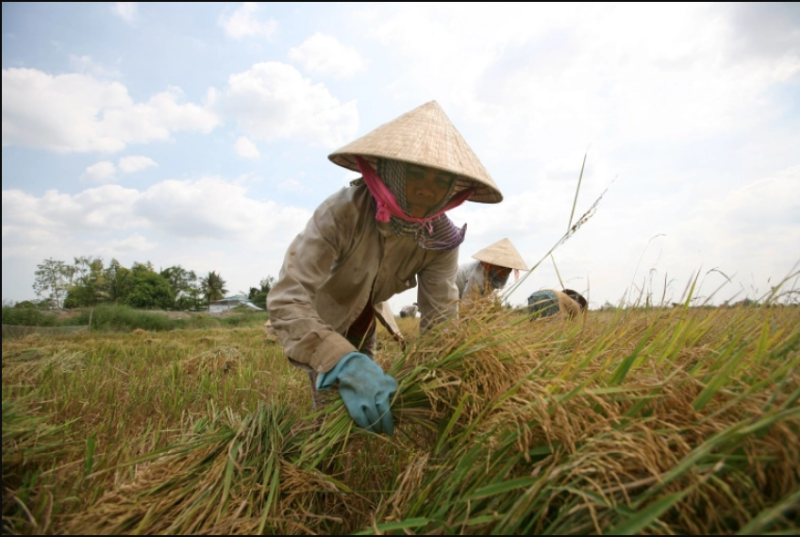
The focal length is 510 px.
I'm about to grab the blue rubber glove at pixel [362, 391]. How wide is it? 11.4 cm.
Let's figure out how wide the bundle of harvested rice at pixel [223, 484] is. 24.9 cm.
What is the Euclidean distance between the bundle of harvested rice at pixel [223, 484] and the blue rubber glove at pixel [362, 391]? 32.5 cm.
